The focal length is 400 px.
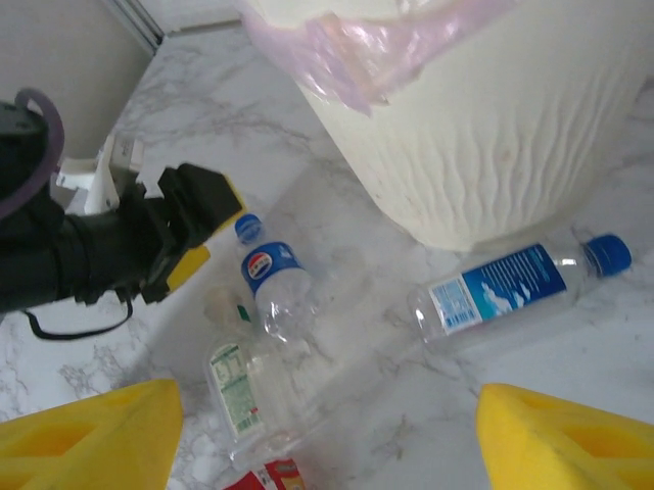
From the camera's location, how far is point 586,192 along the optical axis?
341 mm

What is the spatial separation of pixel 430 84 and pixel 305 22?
61mm

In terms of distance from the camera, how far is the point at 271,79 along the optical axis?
0.588m

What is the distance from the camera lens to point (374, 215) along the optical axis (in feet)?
1.395

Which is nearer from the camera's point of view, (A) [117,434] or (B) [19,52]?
(A) [117,434]

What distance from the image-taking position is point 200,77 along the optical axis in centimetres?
65.8

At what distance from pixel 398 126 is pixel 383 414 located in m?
0.240

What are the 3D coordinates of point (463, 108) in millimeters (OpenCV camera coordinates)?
(67, -68, 195)

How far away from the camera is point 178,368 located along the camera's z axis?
0.431 m

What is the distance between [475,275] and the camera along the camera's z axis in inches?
12.07

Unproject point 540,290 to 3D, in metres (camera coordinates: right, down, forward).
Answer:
(0.152, 0.030, 0.285)

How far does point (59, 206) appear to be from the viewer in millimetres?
242

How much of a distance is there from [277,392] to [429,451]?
14.6cm

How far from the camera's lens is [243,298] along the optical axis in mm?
440

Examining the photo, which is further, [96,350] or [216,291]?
[96,350]

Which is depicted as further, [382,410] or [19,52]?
[19,52]

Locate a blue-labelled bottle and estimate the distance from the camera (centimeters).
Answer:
[511,286], 29.3 centimeters

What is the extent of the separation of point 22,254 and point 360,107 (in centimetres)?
21.3
